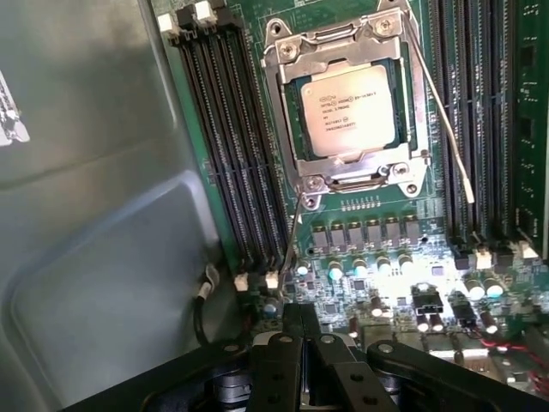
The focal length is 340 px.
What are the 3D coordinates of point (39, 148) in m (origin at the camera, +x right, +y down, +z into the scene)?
(-0.076, -0.020, 0.108)

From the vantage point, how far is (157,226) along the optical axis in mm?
167

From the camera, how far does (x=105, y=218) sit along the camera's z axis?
0.433 ft

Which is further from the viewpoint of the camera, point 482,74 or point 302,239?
point 302,239

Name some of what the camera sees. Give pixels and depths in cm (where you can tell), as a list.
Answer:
- thin wire lever [462,173]
- cpu [347,110]: 17.1 cm
- metal-framed socket [285,52]: 16.9 cm
- grey case wall [87,222]: 12.3 cm

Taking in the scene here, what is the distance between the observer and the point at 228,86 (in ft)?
0.602

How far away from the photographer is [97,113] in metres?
0.136

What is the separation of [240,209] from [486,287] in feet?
0.497

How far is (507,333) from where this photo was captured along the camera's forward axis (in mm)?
201

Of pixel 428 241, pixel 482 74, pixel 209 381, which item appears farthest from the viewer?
pixel 428 241

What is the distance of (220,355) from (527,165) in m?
0.159

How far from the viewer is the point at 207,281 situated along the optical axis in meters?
0.209

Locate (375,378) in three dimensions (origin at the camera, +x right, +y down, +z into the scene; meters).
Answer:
(0.025, 0.041, 0.081)

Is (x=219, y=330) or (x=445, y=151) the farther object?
(x=219, y=330)

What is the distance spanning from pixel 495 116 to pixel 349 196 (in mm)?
81

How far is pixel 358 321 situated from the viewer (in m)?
0.223

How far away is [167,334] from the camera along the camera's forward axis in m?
0.161

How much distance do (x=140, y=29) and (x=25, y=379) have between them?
0.161 m
